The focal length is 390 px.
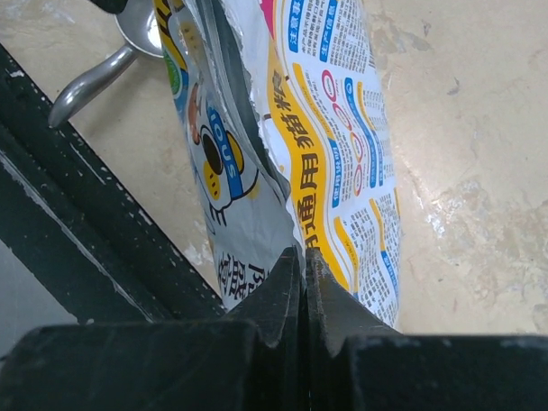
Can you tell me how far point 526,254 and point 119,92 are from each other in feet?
1.55

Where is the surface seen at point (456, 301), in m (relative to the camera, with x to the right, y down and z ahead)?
(0.208, 0.109, 0.426)

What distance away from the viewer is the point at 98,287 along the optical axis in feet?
1.25

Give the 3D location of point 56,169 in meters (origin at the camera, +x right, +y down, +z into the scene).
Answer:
(-0.200, -0.033, 0.379)

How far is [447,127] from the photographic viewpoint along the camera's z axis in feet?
1.36

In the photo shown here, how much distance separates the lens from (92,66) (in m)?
0.38

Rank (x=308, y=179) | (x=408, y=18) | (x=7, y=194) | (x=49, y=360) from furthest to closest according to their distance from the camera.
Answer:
(x=408, y=18)
(x=7, y=194)
(x=308, y=179)
(x=49, y=360)

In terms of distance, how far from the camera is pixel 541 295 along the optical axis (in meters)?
0.44

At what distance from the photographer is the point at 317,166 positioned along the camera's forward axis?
6.80 inches

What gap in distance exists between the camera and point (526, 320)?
17.16 inches

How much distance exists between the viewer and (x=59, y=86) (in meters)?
0.38

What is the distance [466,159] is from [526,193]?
0.286ft

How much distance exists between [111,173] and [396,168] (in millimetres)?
286

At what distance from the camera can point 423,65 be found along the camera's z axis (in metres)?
0.41

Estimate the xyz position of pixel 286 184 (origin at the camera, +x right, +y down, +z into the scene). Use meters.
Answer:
(0.005, -0.008, 0.149)

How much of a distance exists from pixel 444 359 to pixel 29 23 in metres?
0.45

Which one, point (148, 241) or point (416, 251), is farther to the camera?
point (416, 251)

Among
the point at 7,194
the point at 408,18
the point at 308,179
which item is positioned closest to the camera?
the point at 308,179

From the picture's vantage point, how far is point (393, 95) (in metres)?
0.41

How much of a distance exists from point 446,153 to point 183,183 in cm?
28.2

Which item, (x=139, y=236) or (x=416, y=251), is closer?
(x=139, y=236)

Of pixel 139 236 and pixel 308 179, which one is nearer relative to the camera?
pixel 308 179

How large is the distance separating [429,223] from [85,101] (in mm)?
354
